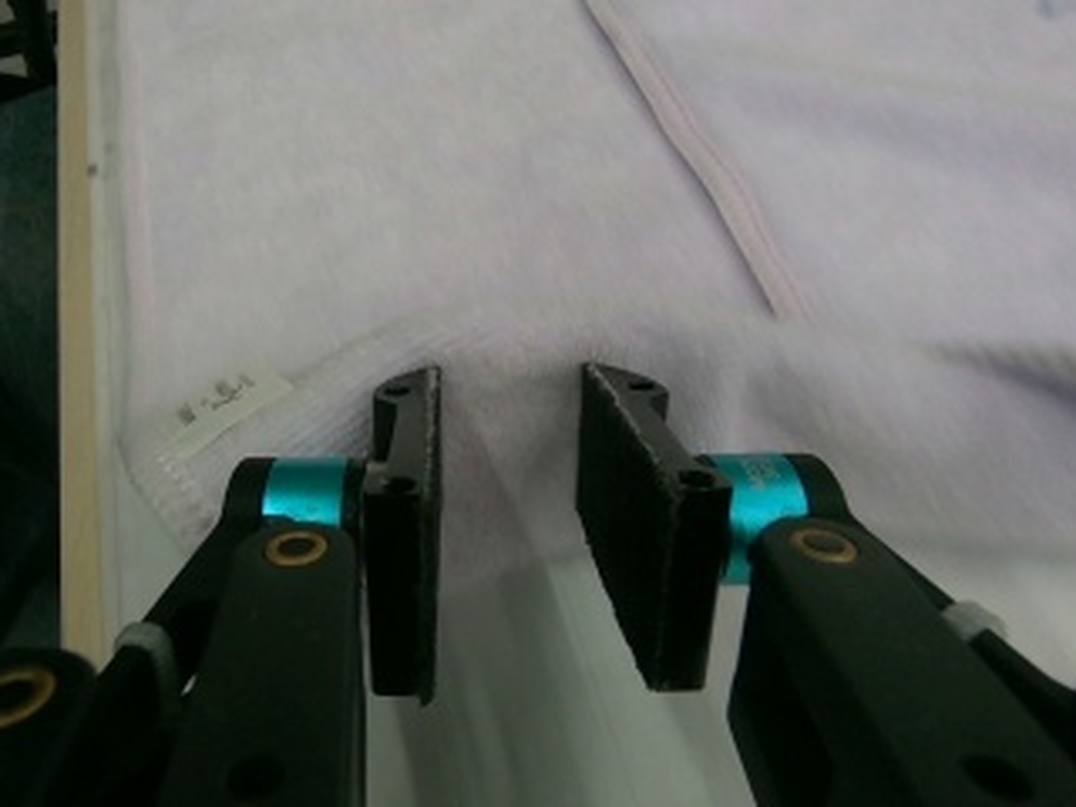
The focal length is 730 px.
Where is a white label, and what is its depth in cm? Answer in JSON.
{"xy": [247, 391], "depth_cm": 12.0}
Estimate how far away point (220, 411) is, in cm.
11.5
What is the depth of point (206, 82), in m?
0.18
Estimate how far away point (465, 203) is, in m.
0.15
